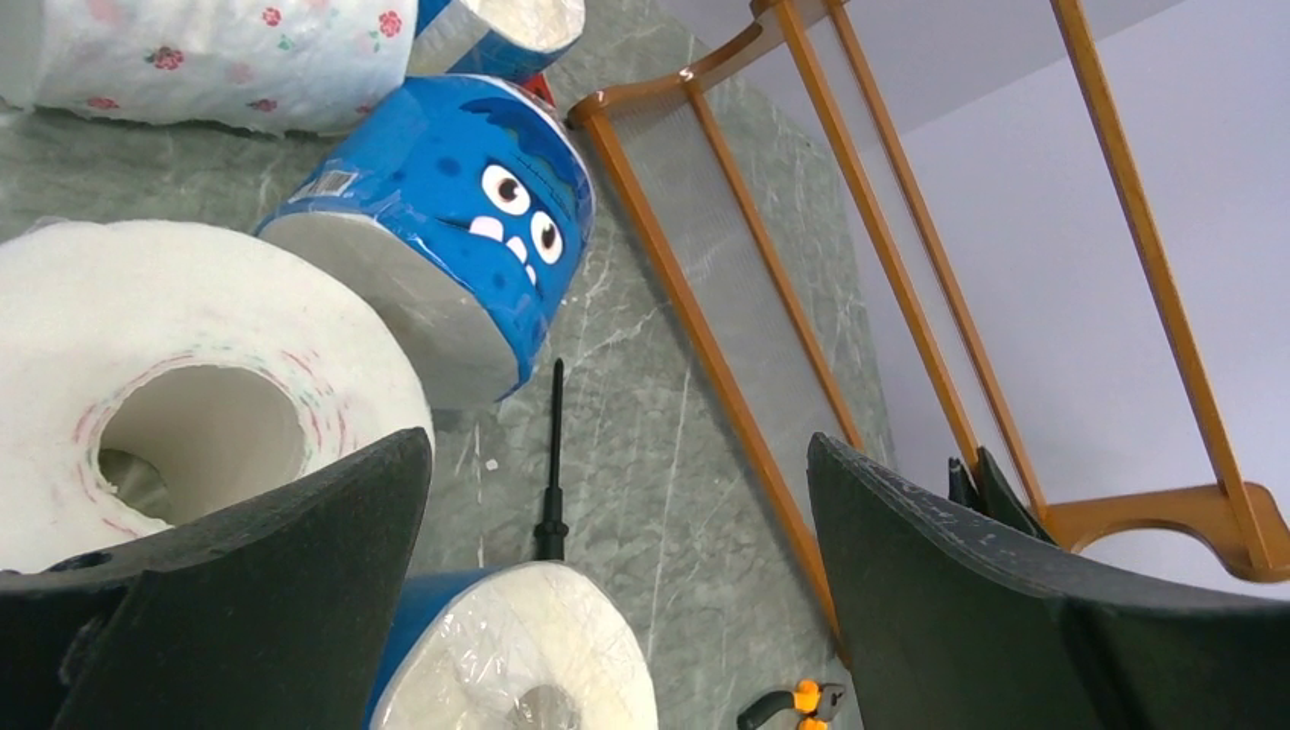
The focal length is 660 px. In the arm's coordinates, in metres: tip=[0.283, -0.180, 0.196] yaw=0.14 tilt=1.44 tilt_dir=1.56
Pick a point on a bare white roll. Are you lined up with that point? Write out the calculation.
Bare white roll: pixel (200, 358)
Going straight down, the gripper lands at: (272, 551)
Offset right in the image ≈ -0.069 m
Offset up in the image ≈ 0.017 m
Image right, in the arm's axes = (cos(yaw), sin(yaw)) = (cos(0.14), sin(0.14)) = (0.990, 0.140)
Image up, in the arm's axes = (-sin(yaw), cos(yaw)) = (-0.140, 0.990)
Move = offset right × image right + offset up × image up = -0.069 × (0.990, 0.140) + 0.017 × (-0.140, 0.990) = (-0.071, 0.007) m
Target = tip + move = (0.283, -0.180) + (-0.071, 0.007) = (0.212, -0.173) m
Distance to move = √((-0.071)² + 0.007²) = 0.071 m
Lined up (within 0.02 m)? 0.071 ≥ 0.02, so no
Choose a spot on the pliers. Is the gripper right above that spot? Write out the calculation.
Pliers: pixel (817, 698)
Going straight down, the gripper lands at: (272, 551)
Offset right in the image ≈ 0.404 m
Offset up in the image ≈ -0.042 m
Image right, in the arm's axes = (cos(yaw), sin(yaw)) = (cos(0.14), sin(0.14)) = (0.990, 0.140)
Image up, in the arm's axes = (-sin(yaw), cos(yaw)) = (-0.140, 0.990)
Move = offset right × image right + offset up × image up = 0.404 × (0.990, 0.140) + (-0.042) × (-0.140, 0.990) = (0.406, 0.015) m
Target = tip + move = (0.283, -0.180) + (0.406, 0.015) = (0.689, -0.165) m
Distance to move = √(0.406² + 0.015²) = 0.406 m
Lined up (within 0.02 m)? 0.406 ≥ 0.02, so no
